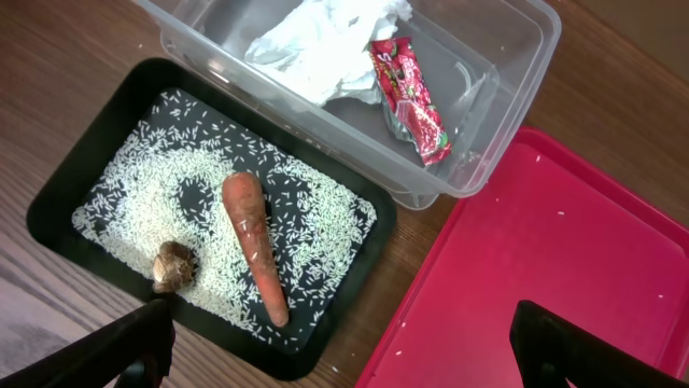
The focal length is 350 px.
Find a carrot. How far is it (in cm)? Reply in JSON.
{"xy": [242, 194], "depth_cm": 30.5}
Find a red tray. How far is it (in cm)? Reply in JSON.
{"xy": [556, 240], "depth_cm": 37.5}
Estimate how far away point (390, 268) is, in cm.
35.3
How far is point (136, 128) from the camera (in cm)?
33.4
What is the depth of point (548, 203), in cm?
37.8
